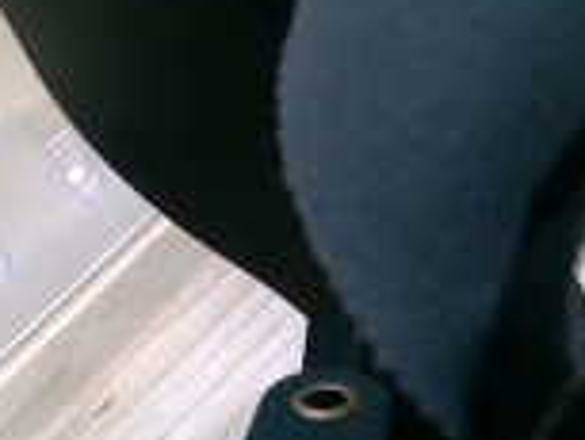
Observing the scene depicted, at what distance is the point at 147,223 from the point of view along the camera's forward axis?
0.287 m

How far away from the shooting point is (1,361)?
262 mm

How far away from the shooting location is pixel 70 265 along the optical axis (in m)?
0.268

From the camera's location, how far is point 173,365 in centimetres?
24.9

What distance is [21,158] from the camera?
23.8 cm

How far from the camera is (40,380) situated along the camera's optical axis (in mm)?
255

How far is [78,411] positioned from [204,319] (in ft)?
0.147

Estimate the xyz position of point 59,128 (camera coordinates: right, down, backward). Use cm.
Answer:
(-6.6, -2.6, -24.4)

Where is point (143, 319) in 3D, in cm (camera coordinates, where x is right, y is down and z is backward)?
(-4.6, 3.1, -26.3)

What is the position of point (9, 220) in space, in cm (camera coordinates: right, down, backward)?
(-8.0, 0.0, -24.3)

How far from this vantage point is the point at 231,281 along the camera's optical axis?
26.6 cm

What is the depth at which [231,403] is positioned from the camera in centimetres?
23.7

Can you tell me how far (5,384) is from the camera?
10.08 inches
